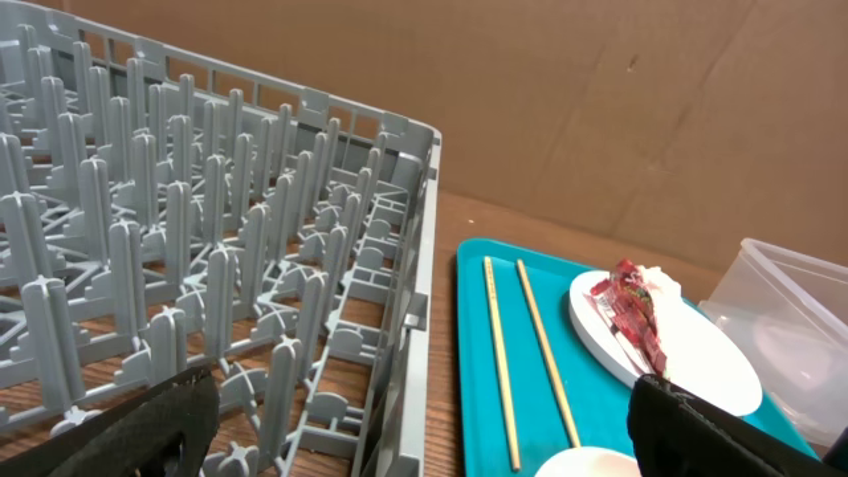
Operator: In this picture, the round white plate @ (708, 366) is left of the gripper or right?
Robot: Right.
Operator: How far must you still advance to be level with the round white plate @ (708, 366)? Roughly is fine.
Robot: About 10 inches.
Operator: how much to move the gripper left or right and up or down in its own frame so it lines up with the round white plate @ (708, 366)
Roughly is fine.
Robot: Right: 11 inches / down: 9 inches.
